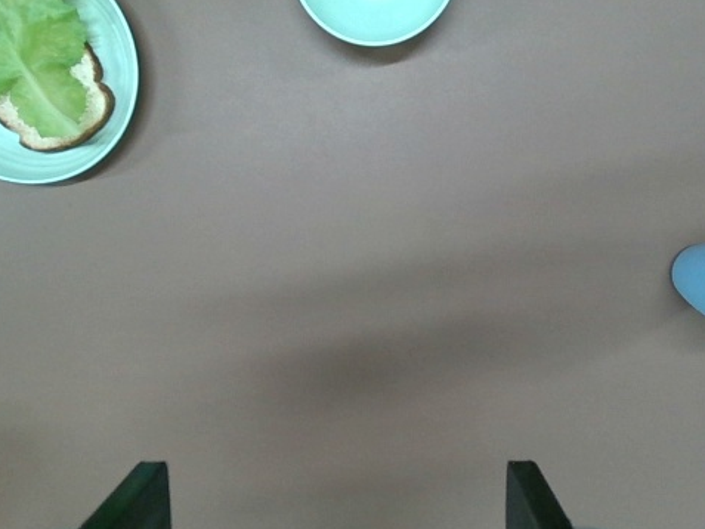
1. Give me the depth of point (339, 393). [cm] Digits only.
56.2
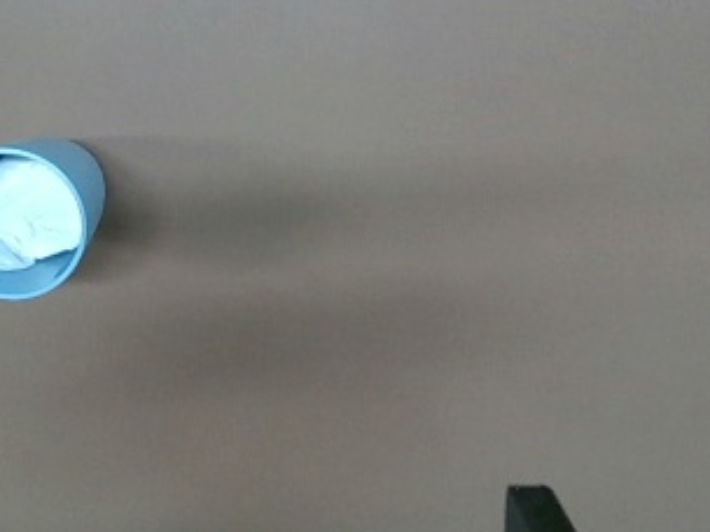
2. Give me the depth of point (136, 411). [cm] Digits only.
58.8
